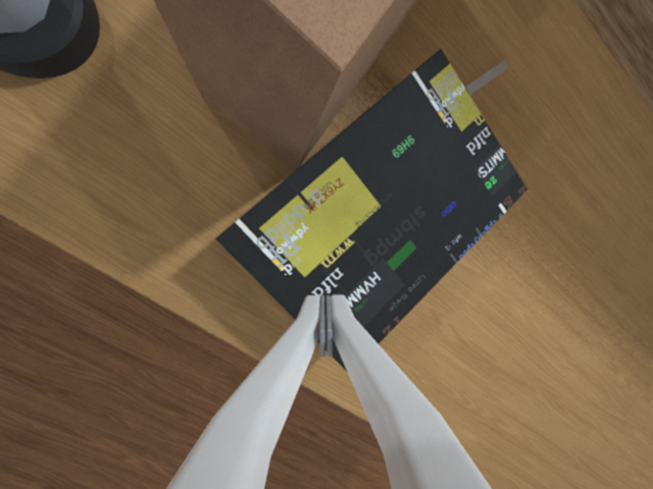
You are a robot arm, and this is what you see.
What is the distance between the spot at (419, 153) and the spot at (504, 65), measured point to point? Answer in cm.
about 18.4 cm
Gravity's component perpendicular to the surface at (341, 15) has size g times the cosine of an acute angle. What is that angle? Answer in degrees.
about 0 deg
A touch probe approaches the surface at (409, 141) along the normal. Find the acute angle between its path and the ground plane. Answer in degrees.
about 90 deg
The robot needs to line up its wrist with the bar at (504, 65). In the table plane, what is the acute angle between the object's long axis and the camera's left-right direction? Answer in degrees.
about 35 deg
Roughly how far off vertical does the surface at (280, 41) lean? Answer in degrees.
about 0 deg
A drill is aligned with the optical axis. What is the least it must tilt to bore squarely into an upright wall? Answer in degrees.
about 76 deg
